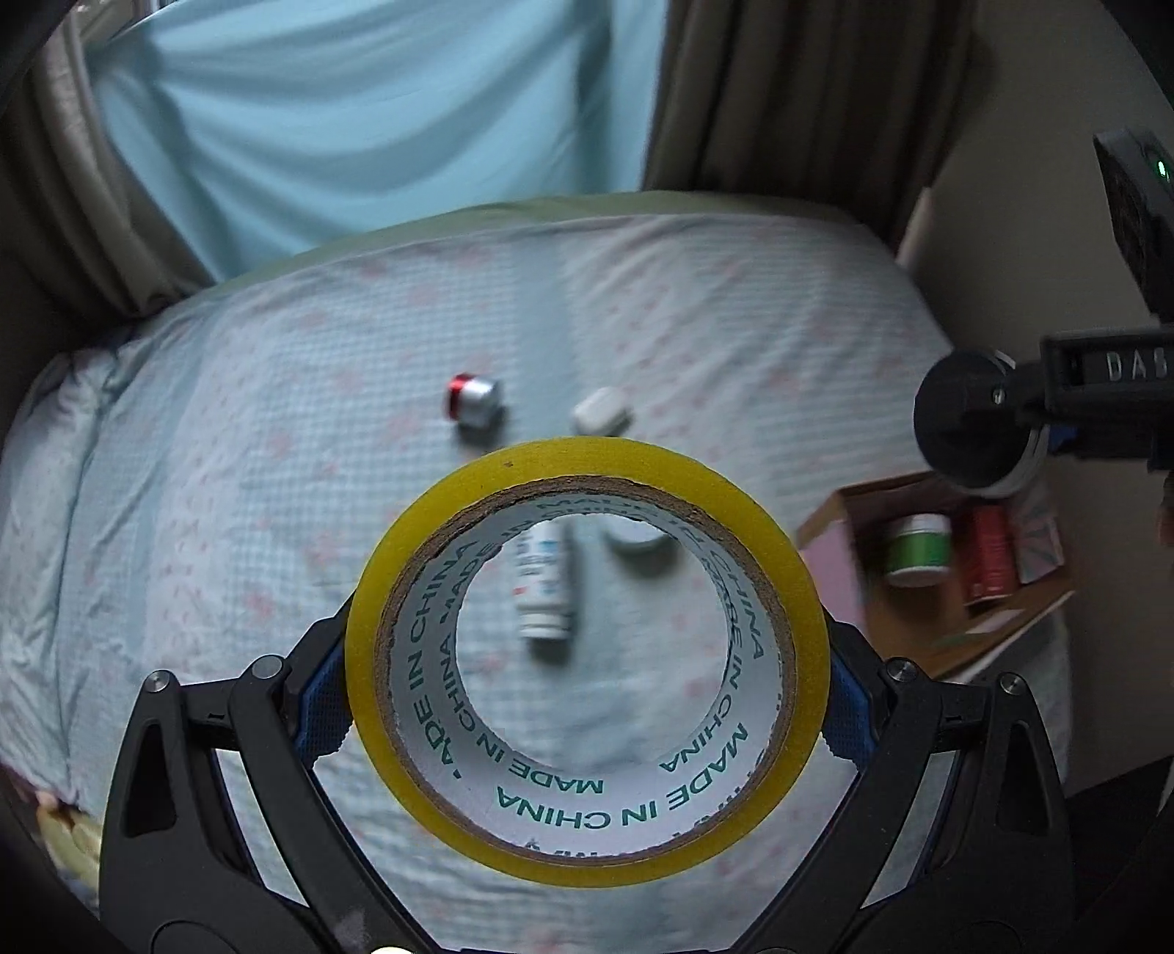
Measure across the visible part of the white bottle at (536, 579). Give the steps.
True size ≈ 4.3 cm
Edge pixels: (515, 580), (568, 579)
Size in pixels = sqrt((568 - 515)^2 + (580 - 579)^2) = 53 px
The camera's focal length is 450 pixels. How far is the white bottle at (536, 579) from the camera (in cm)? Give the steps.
Distance = focal length * true size / size in pixels = 450 * 4.3 / 53 = 36.5 cm
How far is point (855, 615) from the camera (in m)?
0.273
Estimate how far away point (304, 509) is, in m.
0.417
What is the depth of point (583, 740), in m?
0.318
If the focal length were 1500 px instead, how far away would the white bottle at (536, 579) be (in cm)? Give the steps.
Distance = focal length * true size / size in pixels = 1500 * 4.3 / 53 = 121.7 cm
